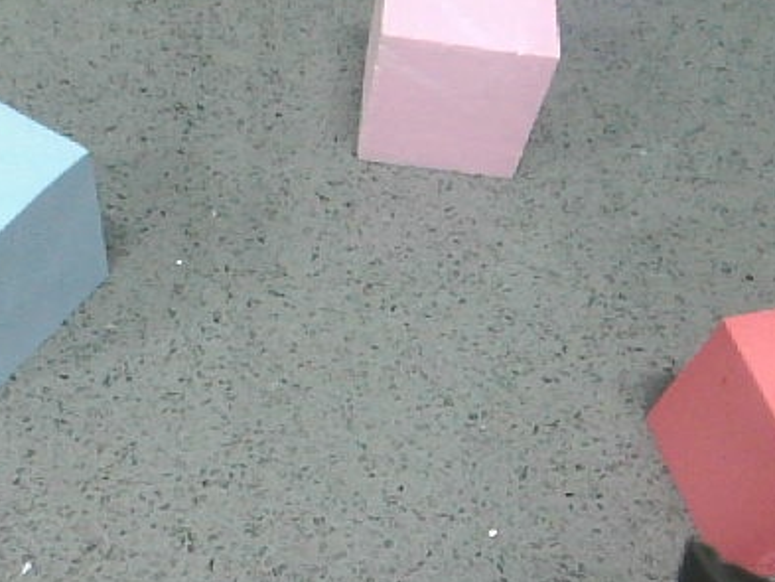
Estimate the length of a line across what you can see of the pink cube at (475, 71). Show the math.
Actual size ≈ 6.4 cm
Opposite edges: (368, 58), (550, 80)
Apparent size = √((550 - 368)² + (80 - 58)²) = 183 px
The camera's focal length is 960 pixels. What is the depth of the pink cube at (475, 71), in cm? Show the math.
Depth = focal length · actual size / apparent size = 960 · 6.4 / 183 = 33.6 cm
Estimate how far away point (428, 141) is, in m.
0.368
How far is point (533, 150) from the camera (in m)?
0.391
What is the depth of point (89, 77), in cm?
38.9
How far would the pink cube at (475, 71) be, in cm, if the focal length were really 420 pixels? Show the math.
Depth = focal length · actual size / apparent size = 420 · 6.4 / 183 = 14.7 cm
